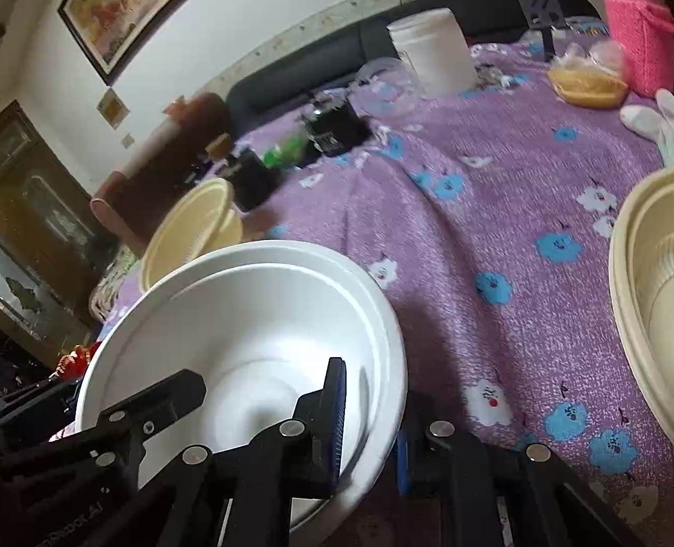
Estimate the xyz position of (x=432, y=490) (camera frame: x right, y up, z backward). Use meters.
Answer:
(0.022, -0.053, -0.061)

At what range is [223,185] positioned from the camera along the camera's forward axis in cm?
29.4

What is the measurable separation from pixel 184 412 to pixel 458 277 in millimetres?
149

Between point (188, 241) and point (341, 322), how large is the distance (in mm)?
287

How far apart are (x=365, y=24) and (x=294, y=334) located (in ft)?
4.768

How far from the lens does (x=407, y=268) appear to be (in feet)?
0.605

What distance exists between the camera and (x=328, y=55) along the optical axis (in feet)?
3.840

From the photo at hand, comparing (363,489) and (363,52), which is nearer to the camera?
(363,489)

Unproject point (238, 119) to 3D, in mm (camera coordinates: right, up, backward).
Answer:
(-527, 808, -1477)

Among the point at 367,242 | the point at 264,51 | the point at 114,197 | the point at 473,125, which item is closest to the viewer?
the point at 367,242

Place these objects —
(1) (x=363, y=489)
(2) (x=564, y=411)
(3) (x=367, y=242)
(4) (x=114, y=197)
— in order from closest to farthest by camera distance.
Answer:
1. (1) (x=363, y=489)
2. (2) (x=564, y=411)
3. (3) (x=367, y=242)
4. (4) (x=114, y=197)

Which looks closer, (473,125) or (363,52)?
(473,125)

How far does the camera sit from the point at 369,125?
0.332 meters

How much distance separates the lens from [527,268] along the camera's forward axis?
0.148 m

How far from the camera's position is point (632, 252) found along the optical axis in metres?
0.079

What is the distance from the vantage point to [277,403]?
14.7 centimetres

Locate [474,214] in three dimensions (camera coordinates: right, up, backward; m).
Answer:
(0.088, 0.038, -0.188)

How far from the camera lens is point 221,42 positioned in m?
1.366

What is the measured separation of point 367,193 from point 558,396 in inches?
7.98

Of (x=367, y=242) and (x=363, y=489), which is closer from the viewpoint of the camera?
(x=363, y=489)

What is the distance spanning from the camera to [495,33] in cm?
86.5

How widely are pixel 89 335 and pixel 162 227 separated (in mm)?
3074

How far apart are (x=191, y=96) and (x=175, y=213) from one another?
73.66 inches
